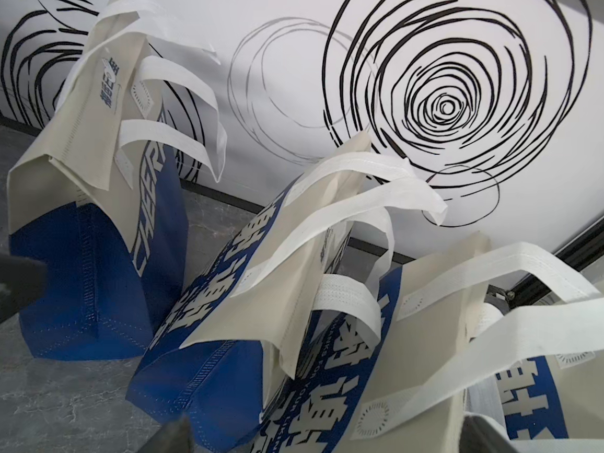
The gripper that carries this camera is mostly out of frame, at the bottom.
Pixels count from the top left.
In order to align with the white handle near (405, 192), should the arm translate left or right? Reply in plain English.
To reach the white handle near (405, 192), the hand has to go right.

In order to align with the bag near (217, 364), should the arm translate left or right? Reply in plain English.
To reach the bag near (217, 364), the hand has to go left.

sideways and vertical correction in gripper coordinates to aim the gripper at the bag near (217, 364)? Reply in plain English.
Aligning the claw with the bag near (217, 364) in the gripper's frame takes 0.092 m left and 0.130 m down.

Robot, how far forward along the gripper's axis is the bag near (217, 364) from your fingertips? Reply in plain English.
Only counting the approach direction, the bag near (217, 364) is forward of the fingertip plane by 0.150 m.

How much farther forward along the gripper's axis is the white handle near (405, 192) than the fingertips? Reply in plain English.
Looking down the gripper's axis, the fingertips are behind the white handle near (405, 192) by 0.163 m.

